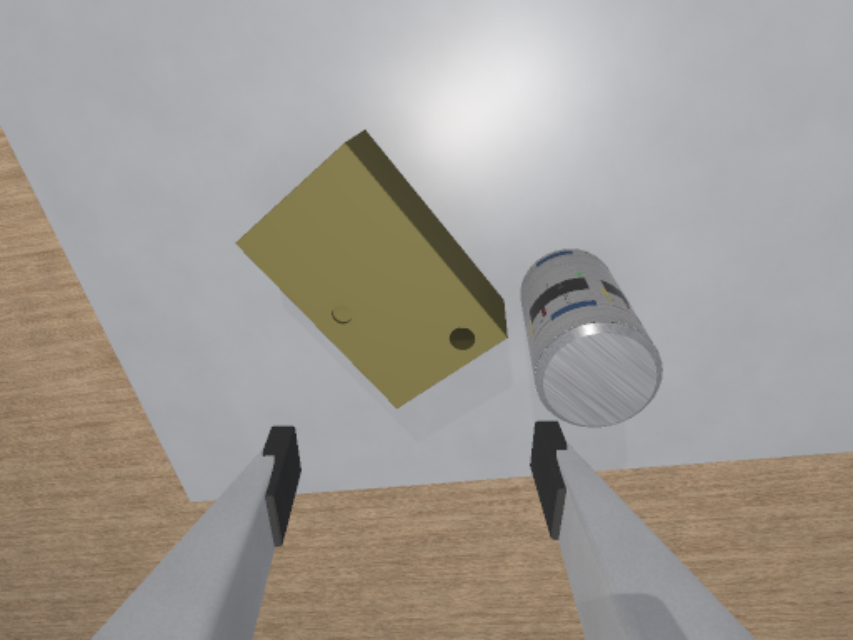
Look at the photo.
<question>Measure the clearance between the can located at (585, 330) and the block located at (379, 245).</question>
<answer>1.2 cm.</answer>
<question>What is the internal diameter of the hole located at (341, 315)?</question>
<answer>1.3 cm.</answer>
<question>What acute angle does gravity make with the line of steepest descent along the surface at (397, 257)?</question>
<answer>90 degrees.</answer>
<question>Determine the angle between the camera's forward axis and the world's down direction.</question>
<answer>27 degrees.</answer>
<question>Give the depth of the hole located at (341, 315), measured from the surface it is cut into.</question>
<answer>0.3 cm.</answer>
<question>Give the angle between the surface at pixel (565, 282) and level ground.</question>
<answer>90 degrees.</answer>
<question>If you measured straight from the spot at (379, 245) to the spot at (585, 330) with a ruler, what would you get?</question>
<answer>13.2 cm.</answer>
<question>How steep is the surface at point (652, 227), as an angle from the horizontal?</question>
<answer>0 degrees.</answer>
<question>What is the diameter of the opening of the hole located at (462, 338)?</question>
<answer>1.7 cm.</answer>
